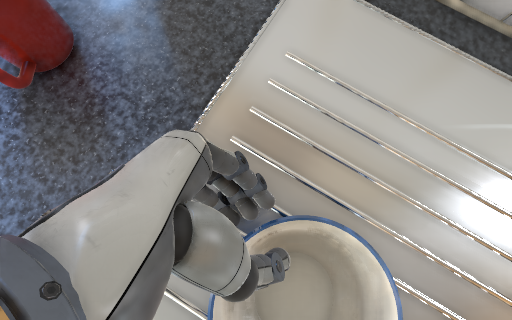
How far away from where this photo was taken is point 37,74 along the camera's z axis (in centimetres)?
29.1

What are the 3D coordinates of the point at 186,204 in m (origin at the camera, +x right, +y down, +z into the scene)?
(-0.027, 0.017, 0.101)

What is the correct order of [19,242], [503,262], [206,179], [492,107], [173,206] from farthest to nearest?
[492,107]
[503,262]
[206,179]
[173,206]
[19,242]

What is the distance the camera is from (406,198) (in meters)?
0.268

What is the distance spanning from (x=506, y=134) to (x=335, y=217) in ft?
0.711

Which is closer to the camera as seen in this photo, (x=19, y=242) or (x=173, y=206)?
(x=19, y=242)

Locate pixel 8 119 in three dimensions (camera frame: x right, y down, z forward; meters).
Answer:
(-0.267, -0.044, 0.279)

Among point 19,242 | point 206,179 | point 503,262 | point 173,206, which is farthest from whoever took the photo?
point 503,262

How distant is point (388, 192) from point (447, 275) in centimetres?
9.6

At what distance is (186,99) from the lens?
28.9 cm

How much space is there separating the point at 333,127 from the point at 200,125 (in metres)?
0.145

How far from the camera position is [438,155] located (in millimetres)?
280

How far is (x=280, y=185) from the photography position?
269 mm

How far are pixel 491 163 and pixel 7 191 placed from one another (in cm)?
50.6

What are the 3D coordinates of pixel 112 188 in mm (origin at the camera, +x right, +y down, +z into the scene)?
(-48, 9, 86)

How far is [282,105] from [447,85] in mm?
193

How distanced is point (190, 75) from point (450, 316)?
36.0cm

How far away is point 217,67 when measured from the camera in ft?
0.978

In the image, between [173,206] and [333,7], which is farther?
[333,7]

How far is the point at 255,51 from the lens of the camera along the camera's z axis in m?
0.300

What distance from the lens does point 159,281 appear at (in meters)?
0.078

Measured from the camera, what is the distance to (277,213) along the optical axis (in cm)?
26.3

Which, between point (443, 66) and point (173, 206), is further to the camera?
point (443, 66)
